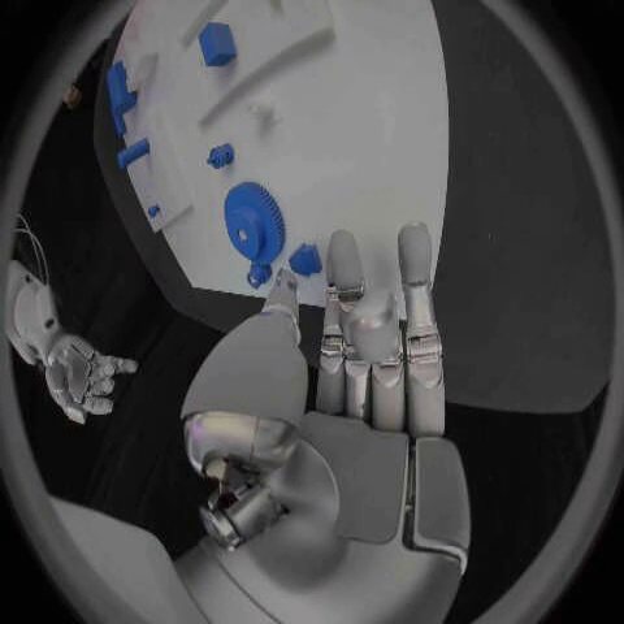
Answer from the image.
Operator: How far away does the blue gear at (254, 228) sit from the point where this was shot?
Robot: About 12.6 centimeters
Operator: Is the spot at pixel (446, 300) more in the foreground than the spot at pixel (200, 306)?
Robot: Yep
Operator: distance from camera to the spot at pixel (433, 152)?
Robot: About 6.6 centimeters
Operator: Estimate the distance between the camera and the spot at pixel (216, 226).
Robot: About 17.3 centimeters
